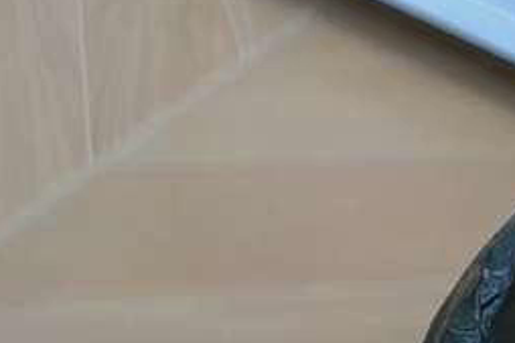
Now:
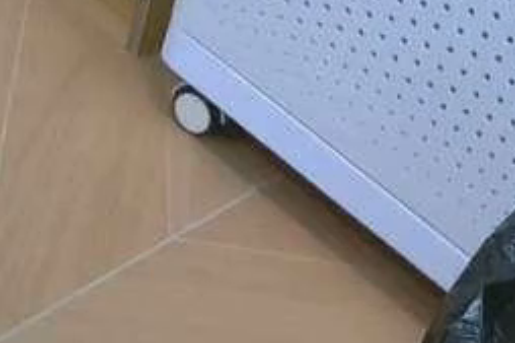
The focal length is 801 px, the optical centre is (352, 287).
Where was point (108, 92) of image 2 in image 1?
out of view
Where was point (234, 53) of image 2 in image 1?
out of view
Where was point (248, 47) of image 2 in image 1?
out of view
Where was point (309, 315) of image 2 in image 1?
[380, 98]
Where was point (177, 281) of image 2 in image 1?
[256, 88]
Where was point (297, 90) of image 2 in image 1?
out of view
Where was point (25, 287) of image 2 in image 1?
[127, 110]
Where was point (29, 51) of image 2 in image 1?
out of view
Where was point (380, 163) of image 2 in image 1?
out of view
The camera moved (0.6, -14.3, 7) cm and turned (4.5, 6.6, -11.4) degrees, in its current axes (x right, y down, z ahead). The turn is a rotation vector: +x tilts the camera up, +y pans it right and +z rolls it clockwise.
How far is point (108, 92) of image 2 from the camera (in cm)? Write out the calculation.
Same point in image 1: out of view, so can't triangulate
Depth ≈ 79.9 cm
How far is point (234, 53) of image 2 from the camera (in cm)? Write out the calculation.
Same point in image 1: out of view, so can't triangulate
Depth ≈ 69.2 cm
